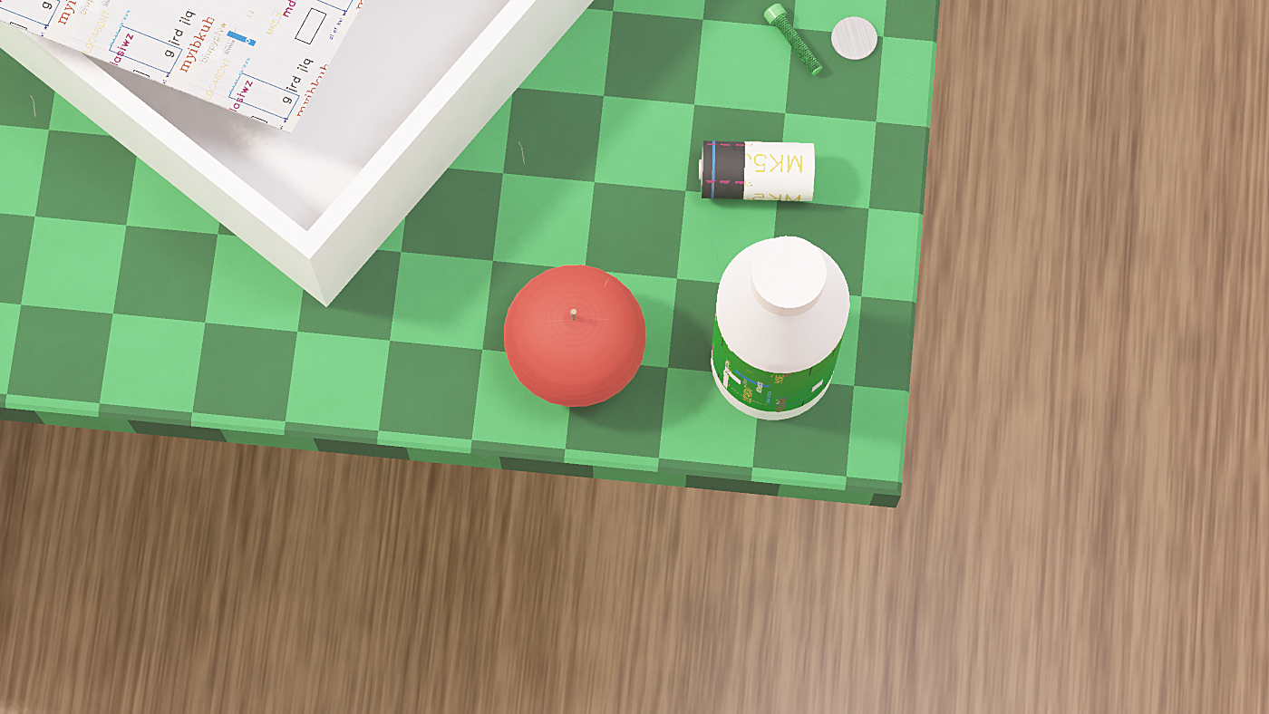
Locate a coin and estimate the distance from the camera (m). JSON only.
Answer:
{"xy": [854, 38], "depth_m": 1.369}

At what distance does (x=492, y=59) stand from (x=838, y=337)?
200mm

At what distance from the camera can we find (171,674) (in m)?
2.078

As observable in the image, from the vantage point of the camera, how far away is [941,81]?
7.190 ft

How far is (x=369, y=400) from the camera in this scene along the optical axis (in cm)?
132.7

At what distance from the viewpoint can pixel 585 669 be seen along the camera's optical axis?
2.079 metres

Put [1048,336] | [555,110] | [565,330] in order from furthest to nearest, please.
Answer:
[1048,336] > [555,110] > [565,330]

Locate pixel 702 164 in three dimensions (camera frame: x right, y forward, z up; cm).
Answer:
(3.0, 133.7, 8.6)

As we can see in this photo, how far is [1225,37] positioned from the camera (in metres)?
2.201

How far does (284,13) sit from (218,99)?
0.049 metres

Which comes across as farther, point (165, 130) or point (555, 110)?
point (555, 110)

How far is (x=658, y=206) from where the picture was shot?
4.430ft

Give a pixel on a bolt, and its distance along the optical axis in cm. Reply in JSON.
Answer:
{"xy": [791, 36], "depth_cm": 136.4}

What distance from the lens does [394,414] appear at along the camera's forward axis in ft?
4.348

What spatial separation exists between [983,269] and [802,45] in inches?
32.07

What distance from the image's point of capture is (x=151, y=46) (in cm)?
126.8

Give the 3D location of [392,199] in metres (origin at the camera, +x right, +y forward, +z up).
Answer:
(-0.106, 1.313, 0.069)

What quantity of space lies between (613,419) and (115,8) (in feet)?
0.921

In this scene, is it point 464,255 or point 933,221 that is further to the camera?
point 933,221
